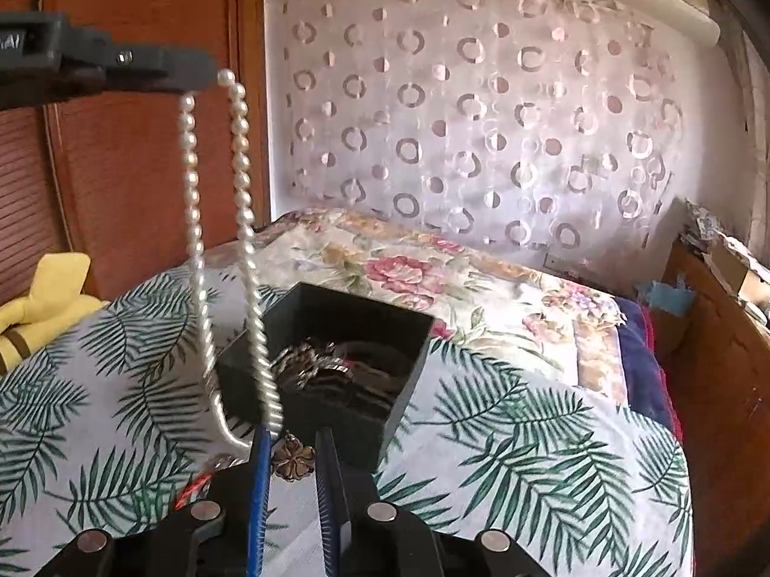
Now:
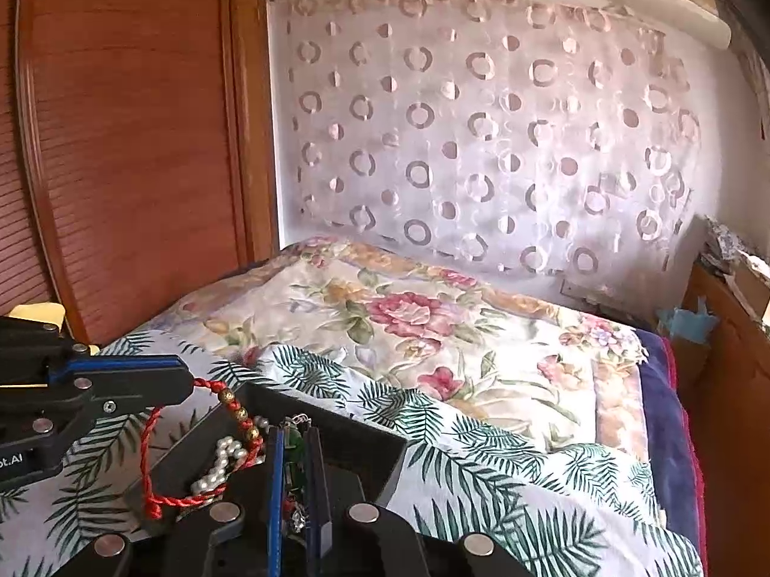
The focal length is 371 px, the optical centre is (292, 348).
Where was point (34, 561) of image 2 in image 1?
[104, 453]
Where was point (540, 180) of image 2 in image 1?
[525, 159]
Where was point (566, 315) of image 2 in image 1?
[549, 280]
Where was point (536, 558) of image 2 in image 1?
[541, 419]
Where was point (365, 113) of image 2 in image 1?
[358, 91]
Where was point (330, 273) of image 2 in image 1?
[327, 237]
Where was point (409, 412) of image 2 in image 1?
hidden
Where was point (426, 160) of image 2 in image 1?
[416, 137]
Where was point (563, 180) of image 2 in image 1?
[547, 160]
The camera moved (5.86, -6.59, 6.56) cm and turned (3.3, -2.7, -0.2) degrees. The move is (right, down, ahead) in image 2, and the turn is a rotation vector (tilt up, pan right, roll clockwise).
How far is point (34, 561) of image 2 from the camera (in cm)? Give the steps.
Same point in image 1: (104, 453)
Lens distortion: too large to triangulate
Depth by eye ≈ 19.4 cm
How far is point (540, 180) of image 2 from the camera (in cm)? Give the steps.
Same point in image 1: (525, 159)
Lens distortion: too large to triangulate
Depth by eye ≈ 133.8 cm
